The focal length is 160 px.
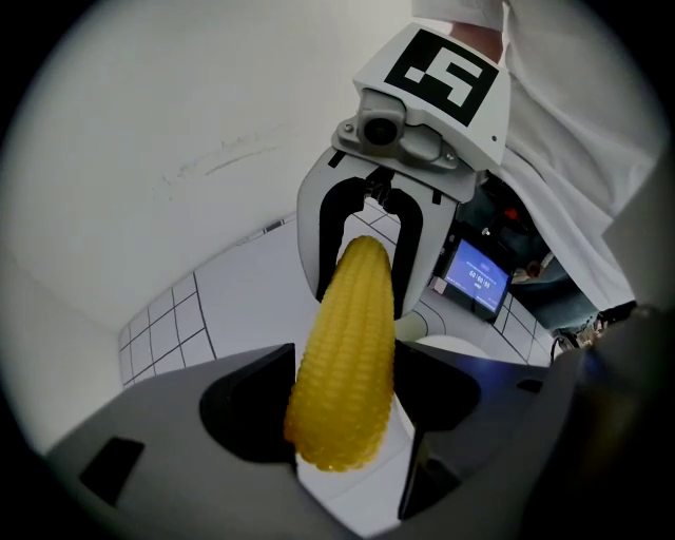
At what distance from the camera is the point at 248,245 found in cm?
25.8

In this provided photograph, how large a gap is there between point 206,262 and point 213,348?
0.516ft

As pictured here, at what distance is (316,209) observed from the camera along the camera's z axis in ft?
0.35

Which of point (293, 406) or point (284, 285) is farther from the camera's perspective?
point (284, 285)

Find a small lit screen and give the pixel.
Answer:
[476,275]

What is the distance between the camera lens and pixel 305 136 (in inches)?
8.67

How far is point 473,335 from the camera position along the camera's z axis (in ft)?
0.55

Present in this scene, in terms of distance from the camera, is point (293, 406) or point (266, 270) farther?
point (266, 270)

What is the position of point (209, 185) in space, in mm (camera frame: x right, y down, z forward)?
(-189, -121, 176)

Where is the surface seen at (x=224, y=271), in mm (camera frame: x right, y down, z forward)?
(-187, 5, 225)

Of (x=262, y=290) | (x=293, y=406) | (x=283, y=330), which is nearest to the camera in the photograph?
(x=293, y=406)

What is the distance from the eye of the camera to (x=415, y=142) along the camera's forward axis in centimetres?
7.6

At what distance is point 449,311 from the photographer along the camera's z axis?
7.47 inches

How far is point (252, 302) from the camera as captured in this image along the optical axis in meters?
0.20

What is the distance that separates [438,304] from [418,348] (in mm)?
163

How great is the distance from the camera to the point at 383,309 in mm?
88

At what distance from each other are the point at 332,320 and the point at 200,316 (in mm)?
221

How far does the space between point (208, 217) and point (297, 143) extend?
0.19 metres
